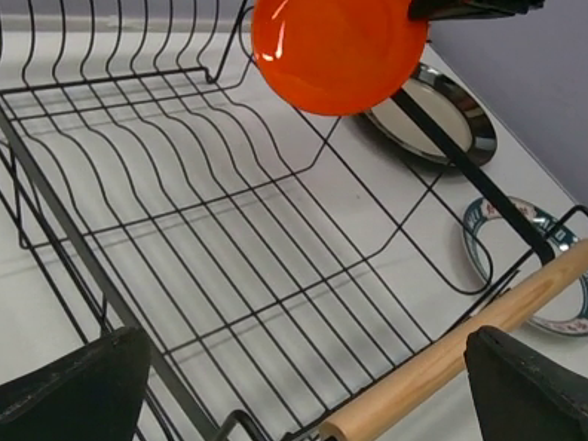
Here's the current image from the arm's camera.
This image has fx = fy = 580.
distance between the spot at pixel (538, 247) and the spot at pixel (235, 355) (centimeters): 25
camera proximity the spot at pixel (386, 121) vs the spot at pixel (236, 358): spot at pixel (236, 358)
closest between the spot at pixel (487, 63) and the spot at pixel (395, 410): spot at pixel (395, 410)
Euclidean the spot at pixel (395, 410)–the spot at pixel (236, 358) (centimeters): 23
distance between the spot at pixel (575, 235) and the spot at pixel (487, 63) (centimeters): 35
proximity winner the spot at pixel (235, 355) vs the spot at pixel (575, 235): spot at pixel (235, 355)
the spot at pixel (538, 247) z-depth (centimeters): 44
